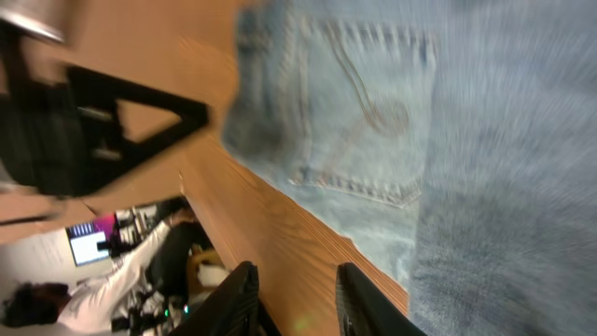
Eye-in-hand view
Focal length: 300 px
Which answer, right or left, is the true side of the gripper where the denim at <411, 119> sits in the camera view?
a: right b: left
Answer: a
Viewed upside down, would the denim at <411, 119> look lower in the photo than the pocket at <366, 61>?
a: no b: yes
Answer: a
